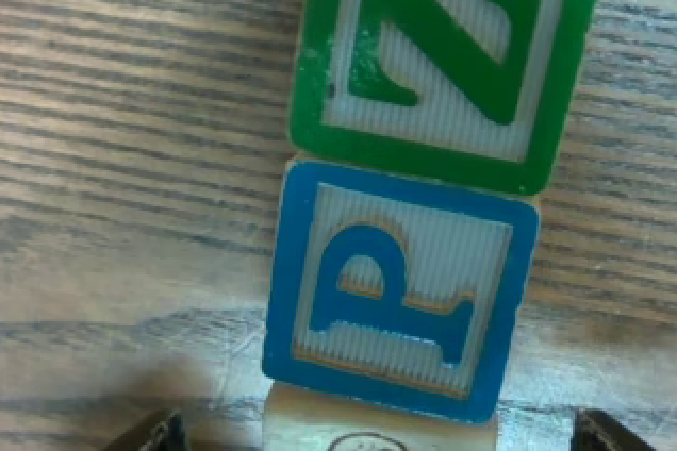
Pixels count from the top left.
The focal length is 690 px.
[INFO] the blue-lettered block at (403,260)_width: 2.9 centimeters
